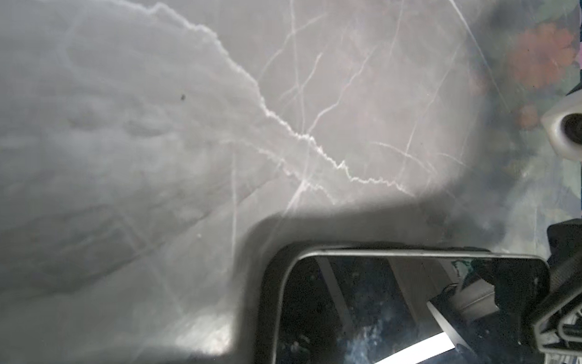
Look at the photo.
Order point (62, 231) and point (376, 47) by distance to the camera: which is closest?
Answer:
point (62, 231)
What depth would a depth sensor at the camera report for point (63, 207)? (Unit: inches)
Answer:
2.8
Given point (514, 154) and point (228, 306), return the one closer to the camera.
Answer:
point (228, 306)
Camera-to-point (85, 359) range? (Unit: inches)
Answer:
2.8
